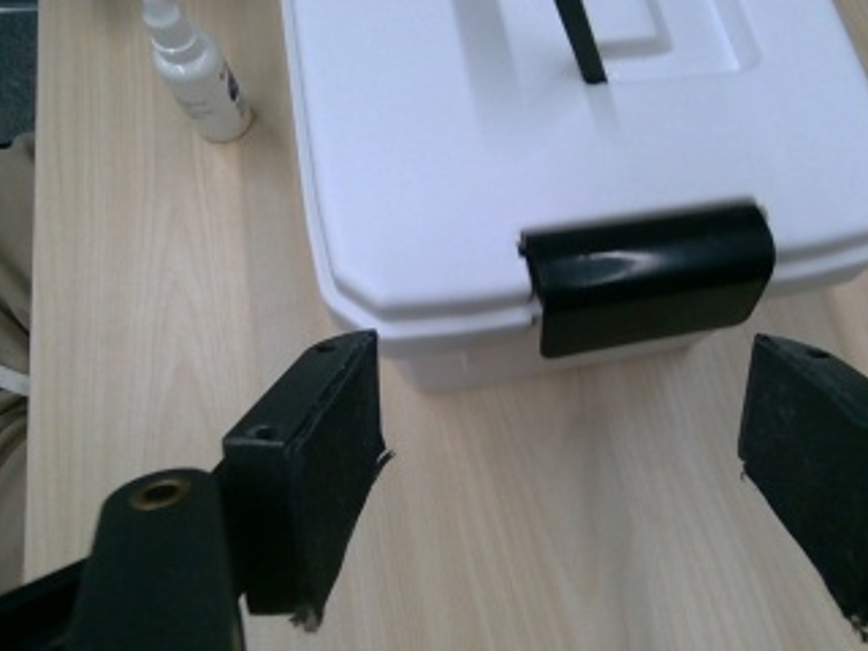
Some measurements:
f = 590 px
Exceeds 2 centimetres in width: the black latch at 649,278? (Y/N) Y.
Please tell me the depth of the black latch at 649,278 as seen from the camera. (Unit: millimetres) Somewhere near 154 millimetres.
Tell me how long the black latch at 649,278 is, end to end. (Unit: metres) 0.065 metres.
